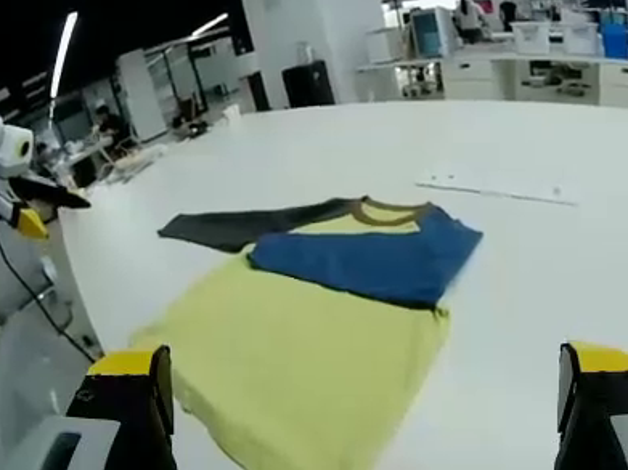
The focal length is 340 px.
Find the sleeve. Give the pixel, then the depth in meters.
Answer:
(241,225), 0.634 meters

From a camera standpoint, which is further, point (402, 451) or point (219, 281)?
point (219, 281)

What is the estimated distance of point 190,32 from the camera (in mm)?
5380

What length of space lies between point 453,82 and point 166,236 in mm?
2239

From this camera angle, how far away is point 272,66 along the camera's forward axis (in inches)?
126.99

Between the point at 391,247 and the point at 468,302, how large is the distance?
0.142 meters

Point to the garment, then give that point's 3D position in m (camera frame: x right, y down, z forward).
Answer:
(314, 329), at (-0.002, 0.105, 0.370)

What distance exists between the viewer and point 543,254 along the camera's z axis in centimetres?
34.7

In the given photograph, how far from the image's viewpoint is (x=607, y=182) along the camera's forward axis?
40.7 cm

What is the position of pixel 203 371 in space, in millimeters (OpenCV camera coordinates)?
(-130, 156, 354)

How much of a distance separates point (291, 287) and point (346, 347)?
13.2cm

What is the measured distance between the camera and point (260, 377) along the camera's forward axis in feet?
1.083

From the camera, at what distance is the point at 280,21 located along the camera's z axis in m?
2.826

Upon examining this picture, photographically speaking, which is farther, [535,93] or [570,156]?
[535,93]

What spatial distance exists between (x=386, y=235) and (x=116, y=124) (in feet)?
19.358

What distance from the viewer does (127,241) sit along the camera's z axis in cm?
75.1

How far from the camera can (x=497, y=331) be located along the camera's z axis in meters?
0.291

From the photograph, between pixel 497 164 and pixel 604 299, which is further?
pixel 497 164

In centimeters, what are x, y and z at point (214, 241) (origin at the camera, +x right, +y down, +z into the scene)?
(-18.6, 1.4, 61.6)
